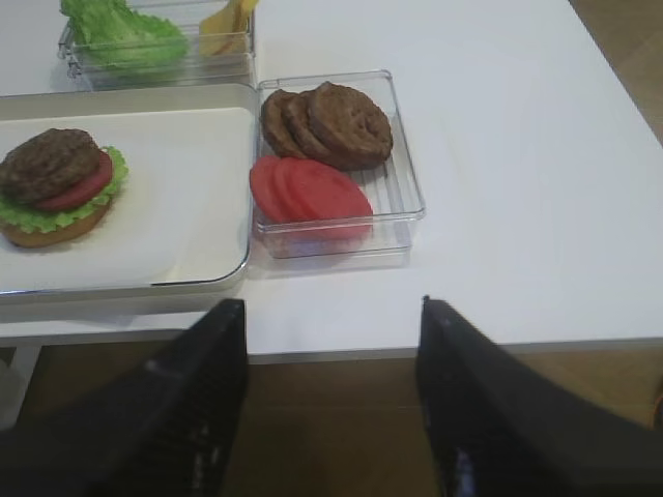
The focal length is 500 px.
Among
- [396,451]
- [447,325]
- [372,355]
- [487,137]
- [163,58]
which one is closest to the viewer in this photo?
[447,325]

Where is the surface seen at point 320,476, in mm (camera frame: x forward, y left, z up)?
(1065, 29, -510)

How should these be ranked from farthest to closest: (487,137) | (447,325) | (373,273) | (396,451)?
(396,451) > (487,137) > (373,273) > (447,325)

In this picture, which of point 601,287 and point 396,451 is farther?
point 396,451

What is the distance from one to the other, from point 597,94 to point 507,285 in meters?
0.279

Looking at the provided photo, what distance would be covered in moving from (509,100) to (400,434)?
80.4 cm

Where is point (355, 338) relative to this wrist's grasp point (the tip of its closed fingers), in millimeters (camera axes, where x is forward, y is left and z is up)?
(259, -17, -54)

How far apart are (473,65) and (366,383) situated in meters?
0.806

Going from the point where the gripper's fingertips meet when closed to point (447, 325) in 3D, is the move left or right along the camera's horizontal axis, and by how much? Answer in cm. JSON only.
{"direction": "right", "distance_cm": 2.3}

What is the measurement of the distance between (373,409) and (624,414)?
53.8cm

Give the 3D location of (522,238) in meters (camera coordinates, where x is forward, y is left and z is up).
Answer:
(0.433, -0.161, -0.005)

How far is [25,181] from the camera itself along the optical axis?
0.431 meters

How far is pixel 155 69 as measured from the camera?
0.544m

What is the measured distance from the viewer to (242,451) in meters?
1.105

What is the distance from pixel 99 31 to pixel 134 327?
1.144ft

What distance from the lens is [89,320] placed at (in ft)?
1.311

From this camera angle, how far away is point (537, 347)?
1.240ft

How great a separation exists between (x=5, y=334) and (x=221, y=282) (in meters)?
0.171

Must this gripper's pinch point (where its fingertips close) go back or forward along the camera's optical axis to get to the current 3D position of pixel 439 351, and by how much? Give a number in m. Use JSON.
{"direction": "back", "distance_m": 0.021}

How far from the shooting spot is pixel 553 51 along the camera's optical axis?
60.0 centimetres

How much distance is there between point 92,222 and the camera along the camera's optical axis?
448 mm

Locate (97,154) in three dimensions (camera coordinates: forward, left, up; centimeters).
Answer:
(46.4, 21.6, 7.1)

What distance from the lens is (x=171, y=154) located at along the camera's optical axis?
0.514 metres

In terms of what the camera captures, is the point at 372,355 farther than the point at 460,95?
No

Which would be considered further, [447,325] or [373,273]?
[373,273]

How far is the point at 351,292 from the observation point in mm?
406

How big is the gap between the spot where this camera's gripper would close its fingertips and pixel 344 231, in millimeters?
280
